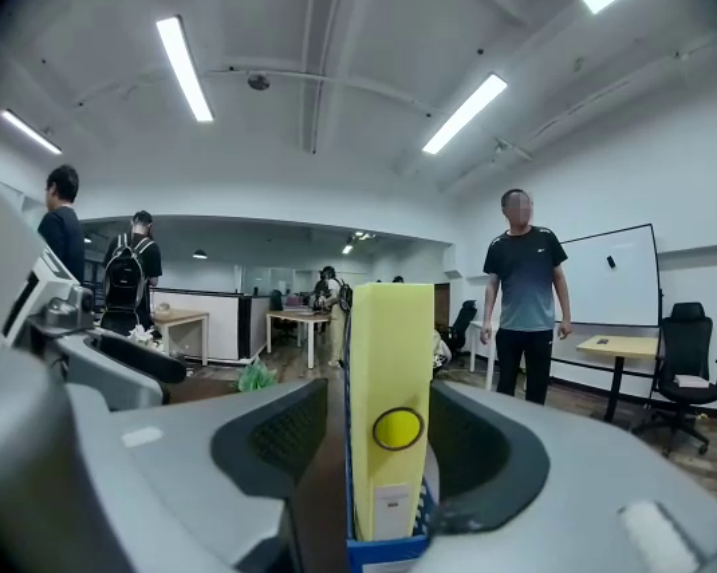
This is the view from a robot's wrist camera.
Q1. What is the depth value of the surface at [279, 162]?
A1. Roughly 2.795 meters.

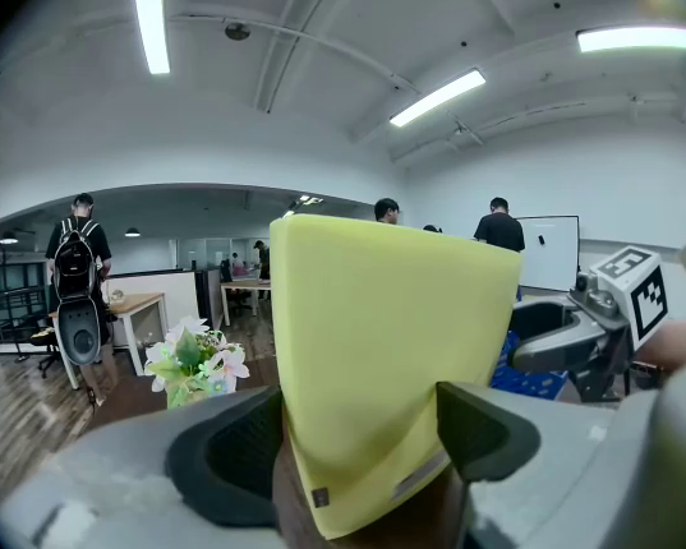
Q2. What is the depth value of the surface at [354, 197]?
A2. Roughly 3.137 meters.

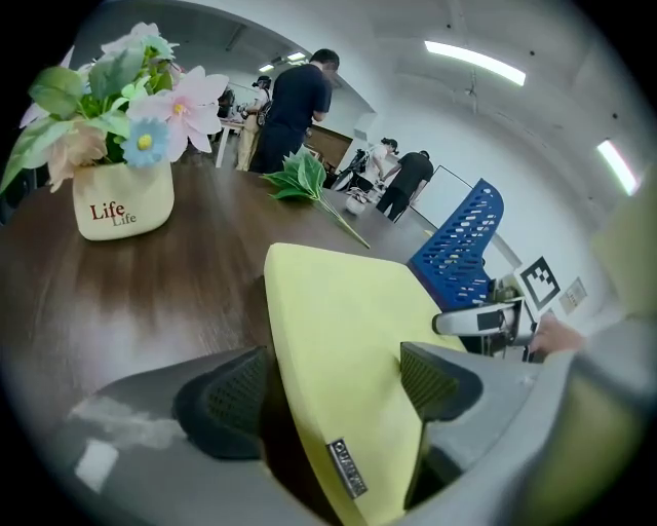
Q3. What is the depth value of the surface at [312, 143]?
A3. Roughly 3.621 meters.

